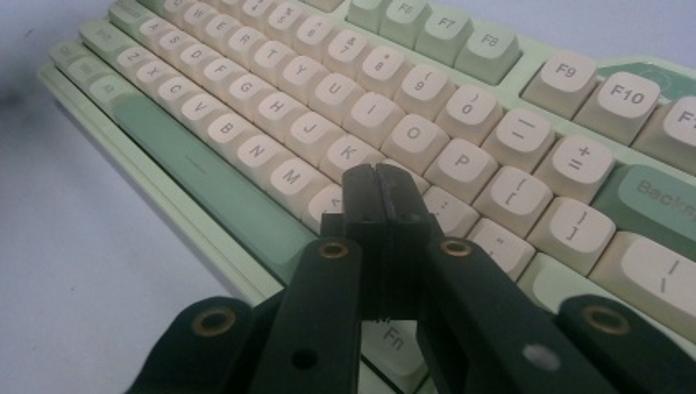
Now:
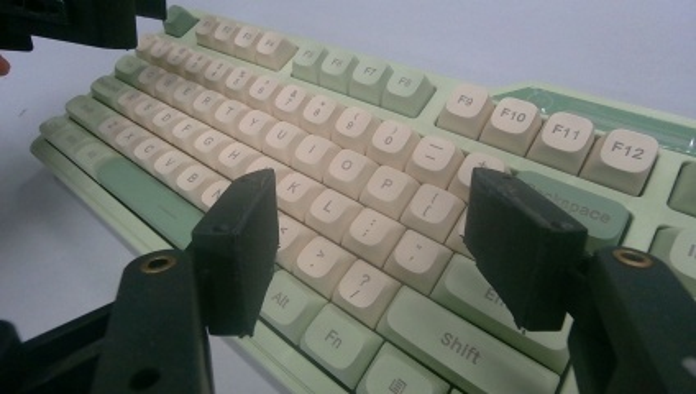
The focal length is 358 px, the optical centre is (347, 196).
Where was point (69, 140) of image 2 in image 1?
[83, 69]
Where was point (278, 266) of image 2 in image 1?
hidden
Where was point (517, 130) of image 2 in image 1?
[631, 114]
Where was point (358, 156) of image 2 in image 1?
[428, 124]
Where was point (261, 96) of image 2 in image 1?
[312, 40]
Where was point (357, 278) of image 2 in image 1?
hidden
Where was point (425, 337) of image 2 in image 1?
hidden
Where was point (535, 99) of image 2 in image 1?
[648, 78]
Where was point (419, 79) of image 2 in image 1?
[508, 39]
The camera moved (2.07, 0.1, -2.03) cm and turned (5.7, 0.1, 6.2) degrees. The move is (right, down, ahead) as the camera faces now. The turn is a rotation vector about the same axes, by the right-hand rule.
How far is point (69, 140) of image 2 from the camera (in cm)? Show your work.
Same point in image 1: (83, 69)
Lens distortion: small
Corrected for the turn = (83, 69) rotated by (-5.7, -0.1, -6.2) degrees = (79, 136)
Disparity in x = 79 - 69 = 10 px
Pixels from centre = 79 - 347 = -268 px
Depth = (focal length × move right - pixels from centre × move ahead) / disparity = (358 × 2.07 - (-268) × (-2.03)) / 10 = (741.06 - 544.04) / 10 = 197.02 / 10 = 19.7 cm
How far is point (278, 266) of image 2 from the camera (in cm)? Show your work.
Same point in image 1: hidden, so can't triangulate
Depth by eye ≈ 13.2 cm
